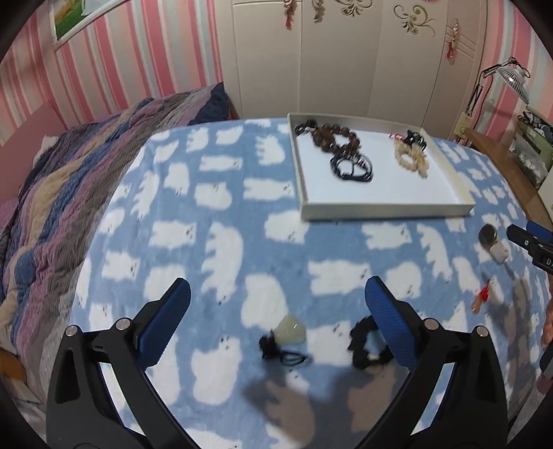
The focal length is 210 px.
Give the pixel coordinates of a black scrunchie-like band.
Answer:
(366, 343)

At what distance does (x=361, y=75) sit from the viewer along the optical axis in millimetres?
867

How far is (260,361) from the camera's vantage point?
180 millimetres

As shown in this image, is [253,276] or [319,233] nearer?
[253,276]

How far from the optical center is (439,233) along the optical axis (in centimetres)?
26.5

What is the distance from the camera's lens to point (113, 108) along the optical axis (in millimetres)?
1398

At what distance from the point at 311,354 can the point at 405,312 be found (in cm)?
15.0

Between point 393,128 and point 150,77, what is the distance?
187.5 centimetres

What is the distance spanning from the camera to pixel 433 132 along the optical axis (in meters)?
1.064

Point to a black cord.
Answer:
(292, 362)

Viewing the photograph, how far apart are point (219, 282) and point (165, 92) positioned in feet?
6.200

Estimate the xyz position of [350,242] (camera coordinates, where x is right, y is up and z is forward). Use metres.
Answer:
(0.095, -0.028, 0.261)

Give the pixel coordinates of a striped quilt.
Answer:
[69,193]

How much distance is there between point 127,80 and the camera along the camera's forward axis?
122.3 cm

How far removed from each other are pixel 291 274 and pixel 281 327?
6.3cm

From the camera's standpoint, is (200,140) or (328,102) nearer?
(200,140)

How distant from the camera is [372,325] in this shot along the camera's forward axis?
7.35 inches

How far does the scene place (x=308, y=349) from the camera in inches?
7.39

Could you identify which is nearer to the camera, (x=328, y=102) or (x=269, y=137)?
(x=269, y=137)

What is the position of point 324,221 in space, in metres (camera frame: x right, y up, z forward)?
(0.063, -0.001, 0.280)
